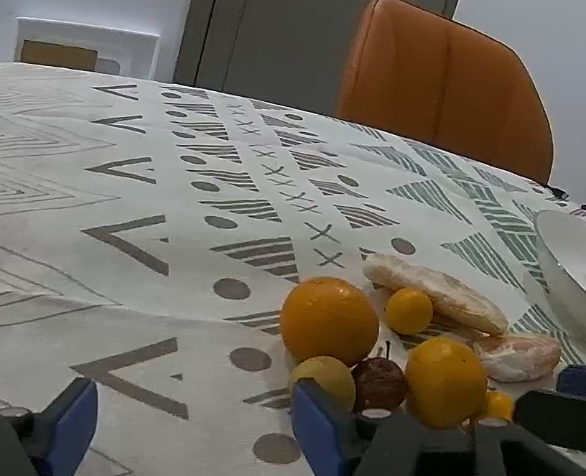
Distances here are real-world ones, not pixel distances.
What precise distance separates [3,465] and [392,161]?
0.456m

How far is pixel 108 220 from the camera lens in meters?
0.261

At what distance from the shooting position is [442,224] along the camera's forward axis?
1.337 feet

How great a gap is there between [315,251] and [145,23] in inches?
58.20

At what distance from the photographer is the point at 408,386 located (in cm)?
21.4

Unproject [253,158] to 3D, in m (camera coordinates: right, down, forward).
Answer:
(-0.029, -0.060, 0.399)

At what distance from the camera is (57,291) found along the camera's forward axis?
208 millimetres

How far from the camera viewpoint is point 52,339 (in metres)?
0.186

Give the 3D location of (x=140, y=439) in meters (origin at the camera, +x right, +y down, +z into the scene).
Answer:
(-0.050, 0.068, 0.165)

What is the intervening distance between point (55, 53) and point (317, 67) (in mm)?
851

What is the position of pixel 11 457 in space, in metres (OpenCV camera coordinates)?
(-0.044, 0.036, 0.072)

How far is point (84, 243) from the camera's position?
9.39 inches

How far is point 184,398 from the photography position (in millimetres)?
189

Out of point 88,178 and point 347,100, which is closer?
point 88,178

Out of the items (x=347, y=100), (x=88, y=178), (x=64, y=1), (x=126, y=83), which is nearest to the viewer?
(x=88, y=178)

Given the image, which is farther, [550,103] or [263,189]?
[550,103]

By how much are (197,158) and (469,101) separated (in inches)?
26.69

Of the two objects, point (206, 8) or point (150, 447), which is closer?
point (150, 447)

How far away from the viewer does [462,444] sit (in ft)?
0.303

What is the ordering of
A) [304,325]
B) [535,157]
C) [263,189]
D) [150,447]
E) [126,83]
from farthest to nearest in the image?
1. [535,157]
2. [126,83]
3. [263,189]
4. [304,325]
5. [150,447]

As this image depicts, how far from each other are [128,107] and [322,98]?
144.4 centimetres

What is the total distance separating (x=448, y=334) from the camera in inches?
11.20

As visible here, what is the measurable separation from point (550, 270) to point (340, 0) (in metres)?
1.511
